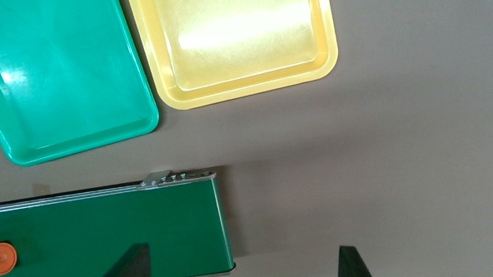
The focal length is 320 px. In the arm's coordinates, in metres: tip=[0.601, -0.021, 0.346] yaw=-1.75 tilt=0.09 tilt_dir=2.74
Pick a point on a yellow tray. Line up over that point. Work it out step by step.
Yellow tray: pixel (231, 10)
Spot straight below the gripper: (263, 129)
Offset right in the image ≈ -0.043 m
Offset up in the image ≈ 0.177 m
Image right, in the arm's axes = (cos(yaw), sin(yaw)) = (cos(-1.75), sin(-1.75)) = (-0.178, -0.984)
Image up, in the arm's axes = (-sin(yaw), cos(yaw)) = (0.984, -0.178)
Move = offset right * image right + offset up * image up = -0.043 * (-0.178, -0.984) + 0.177 * (0.984, -0.178) = (0.182, 0.011) m
Goal = tip + move = (0.601, -0.021) + (0.182, 0.011) = (0.783, -0.010) m
Distance to move = sqrt(0.182^2 + 0.011^2) = 0.182 m
Lined up before moving (within 0.02 m)? 0.182 >= 0.02, so no
